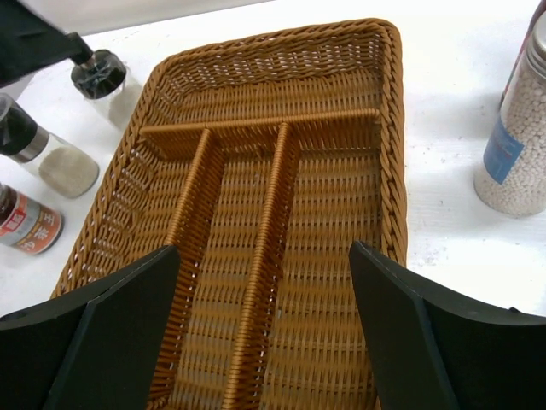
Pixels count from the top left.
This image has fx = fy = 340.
Which is further into the scene, the spot at pixel [55, 55] or the spot at pixel [524, 179]?
the spot at pixel [55, 55]
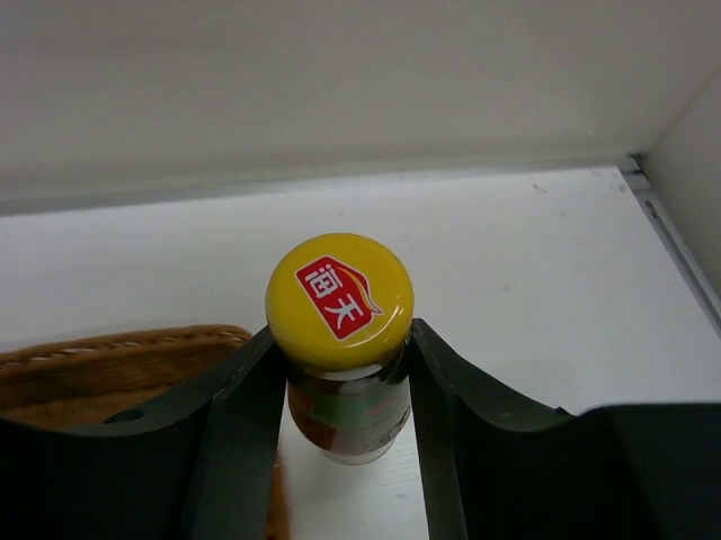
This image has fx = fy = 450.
Which is further into the scene, the spot at pixel [658, 366] or the spot at pixel [619, 141]?
the spot at pixel [619, 141]
